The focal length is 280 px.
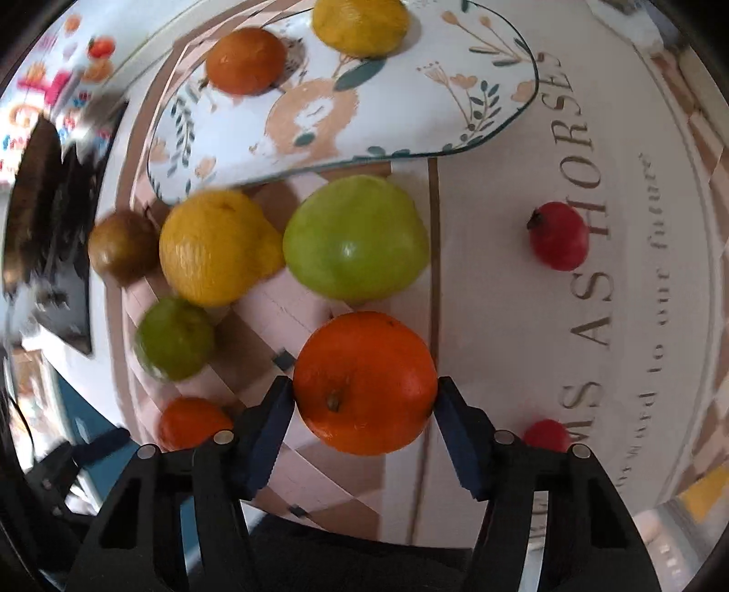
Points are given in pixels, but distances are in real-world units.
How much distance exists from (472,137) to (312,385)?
12.4 cm

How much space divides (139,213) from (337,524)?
28.5 cm

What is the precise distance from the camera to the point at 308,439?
159 mm

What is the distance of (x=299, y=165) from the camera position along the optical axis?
0.402ft

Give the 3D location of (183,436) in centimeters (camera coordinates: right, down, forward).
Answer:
(-11.0, 7.8, 13.5)

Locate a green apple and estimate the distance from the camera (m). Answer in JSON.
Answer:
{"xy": [356, 237], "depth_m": 0.092}

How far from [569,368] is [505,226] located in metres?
0.08

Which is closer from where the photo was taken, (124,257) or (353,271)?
(353,271)

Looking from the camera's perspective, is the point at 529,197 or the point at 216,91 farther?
the point at 216,91

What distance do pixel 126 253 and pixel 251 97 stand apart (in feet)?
0.48

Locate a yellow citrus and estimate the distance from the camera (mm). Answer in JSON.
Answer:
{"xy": [218, 246], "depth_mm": 109}

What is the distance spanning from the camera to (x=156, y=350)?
0.427ft

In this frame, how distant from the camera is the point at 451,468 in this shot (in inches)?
5.37

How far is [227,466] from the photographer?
63mm

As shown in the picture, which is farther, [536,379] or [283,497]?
[283,497]

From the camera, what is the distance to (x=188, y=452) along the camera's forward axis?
0.07 m

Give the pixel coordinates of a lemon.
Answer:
(359, 25)

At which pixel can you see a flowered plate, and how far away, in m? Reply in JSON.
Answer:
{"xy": [410, 91], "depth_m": 0.122}

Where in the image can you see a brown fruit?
(121,246)

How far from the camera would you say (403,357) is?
0.324 ft

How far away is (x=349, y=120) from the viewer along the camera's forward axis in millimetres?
132

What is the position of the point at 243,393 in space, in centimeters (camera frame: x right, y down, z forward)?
(-7.9, 5.6, 17.0)
